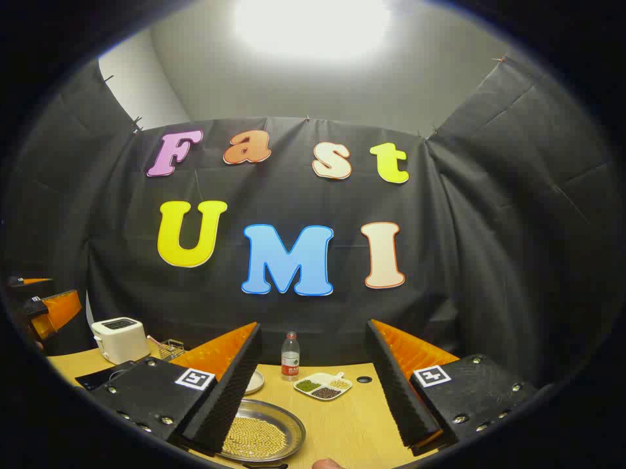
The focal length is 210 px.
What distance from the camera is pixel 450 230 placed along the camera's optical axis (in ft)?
2.628

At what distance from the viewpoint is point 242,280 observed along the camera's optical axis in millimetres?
764

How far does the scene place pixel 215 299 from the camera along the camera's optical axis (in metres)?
0.732

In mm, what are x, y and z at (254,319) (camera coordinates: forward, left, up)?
(728, 226, -374)

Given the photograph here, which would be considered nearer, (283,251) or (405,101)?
(283,251)

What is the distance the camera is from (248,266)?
0.780m

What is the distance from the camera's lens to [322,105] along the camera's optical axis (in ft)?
7.050

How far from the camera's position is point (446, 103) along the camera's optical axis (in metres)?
1.754

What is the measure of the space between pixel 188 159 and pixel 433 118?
290.8 cm

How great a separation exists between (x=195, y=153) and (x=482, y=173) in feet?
4.613

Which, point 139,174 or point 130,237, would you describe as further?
point 139,174

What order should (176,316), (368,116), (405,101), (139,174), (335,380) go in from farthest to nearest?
(368,116), (405,101), (139,174), (176,316), (335,380)

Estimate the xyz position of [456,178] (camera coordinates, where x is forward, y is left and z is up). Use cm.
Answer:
(81.3, -69.8, 31.7)

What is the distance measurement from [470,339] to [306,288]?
2.368 ft

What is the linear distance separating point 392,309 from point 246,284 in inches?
23.49

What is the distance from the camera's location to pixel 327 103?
6.938ft

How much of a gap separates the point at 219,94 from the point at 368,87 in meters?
1.761

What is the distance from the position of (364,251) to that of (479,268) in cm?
49.2

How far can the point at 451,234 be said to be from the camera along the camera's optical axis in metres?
0.794

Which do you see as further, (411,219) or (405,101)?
(405,101)

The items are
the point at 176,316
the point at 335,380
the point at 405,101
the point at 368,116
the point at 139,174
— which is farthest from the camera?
the point at 368,116

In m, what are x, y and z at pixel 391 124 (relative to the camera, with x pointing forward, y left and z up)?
(2.316, -1.059, 1.684)

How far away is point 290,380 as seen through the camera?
1.786 feet
